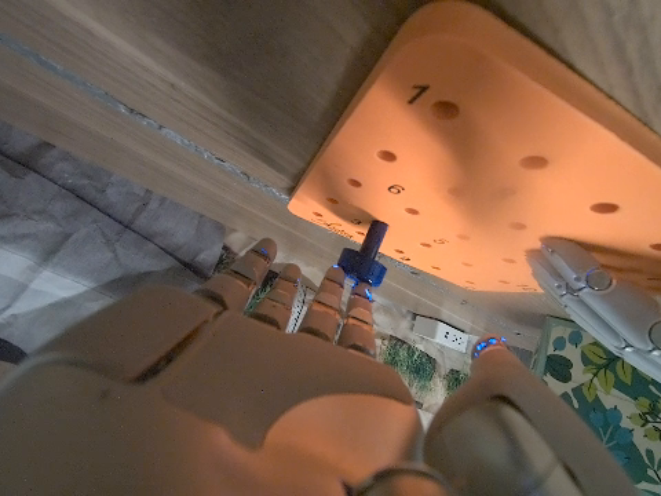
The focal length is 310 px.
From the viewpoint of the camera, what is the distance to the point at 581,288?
15.0cm

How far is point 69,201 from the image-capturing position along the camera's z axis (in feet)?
1.323

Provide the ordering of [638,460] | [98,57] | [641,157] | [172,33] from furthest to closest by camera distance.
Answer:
[638,460]
[98,57]
[172,33]
[641,157]

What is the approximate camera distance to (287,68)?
0.126 meters

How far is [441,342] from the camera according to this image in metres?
0.730

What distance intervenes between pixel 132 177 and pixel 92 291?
0.159 meters

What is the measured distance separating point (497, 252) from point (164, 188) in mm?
392

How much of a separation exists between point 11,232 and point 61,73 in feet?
0.925

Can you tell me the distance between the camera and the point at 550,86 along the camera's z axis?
0.084 metres

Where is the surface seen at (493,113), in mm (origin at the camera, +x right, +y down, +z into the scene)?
(51, -39, 97)

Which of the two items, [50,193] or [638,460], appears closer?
[638,460]

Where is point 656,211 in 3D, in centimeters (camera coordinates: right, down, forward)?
(12.3, -1.3, 11.5)

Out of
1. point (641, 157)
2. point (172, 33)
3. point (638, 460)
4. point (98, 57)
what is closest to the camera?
point (641, 157)

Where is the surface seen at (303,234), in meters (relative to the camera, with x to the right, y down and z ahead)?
(-0.033, -0.014, 0.384)

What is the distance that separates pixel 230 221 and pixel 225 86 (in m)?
0.329

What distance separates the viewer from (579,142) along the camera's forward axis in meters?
0.097

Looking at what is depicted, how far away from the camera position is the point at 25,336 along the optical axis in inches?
15.34

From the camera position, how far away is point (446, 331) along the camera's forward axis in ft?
2.407

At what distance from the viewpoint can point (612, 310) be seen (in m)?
0.143

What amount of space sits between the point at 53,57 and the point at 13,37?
0.019 metres

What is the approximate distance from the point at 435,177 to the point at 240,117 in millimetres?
110

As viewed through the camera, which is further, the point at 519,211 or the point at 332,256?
the point at 332,256

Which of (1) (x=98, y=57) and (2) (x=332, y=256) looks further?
(2) (x=332, y=256)
